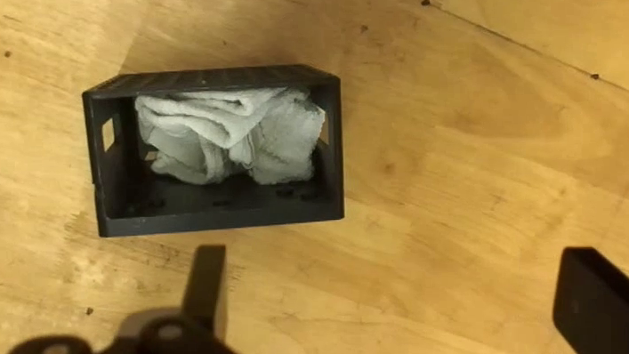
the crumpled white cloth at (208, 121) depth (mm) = 349
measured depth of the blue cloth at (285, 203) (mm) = Blue cloth not found.
